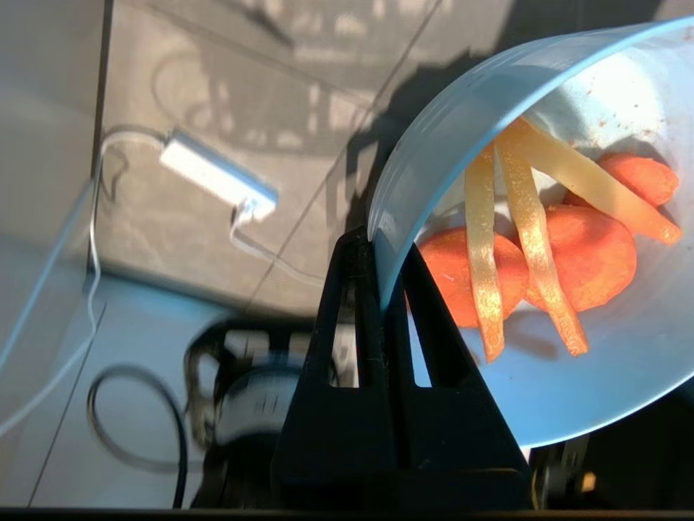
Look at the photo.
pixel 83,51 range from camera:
52.6 cm
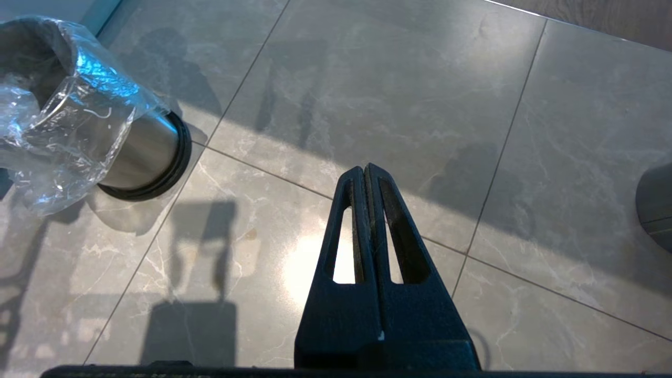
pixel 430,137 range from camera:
70.8 cm
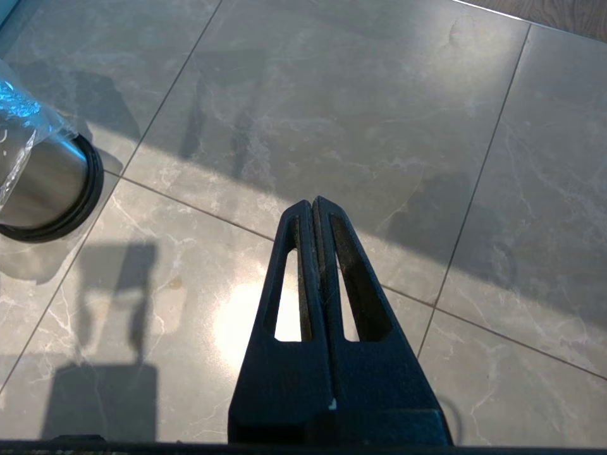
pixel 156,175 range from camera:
72.3 cm
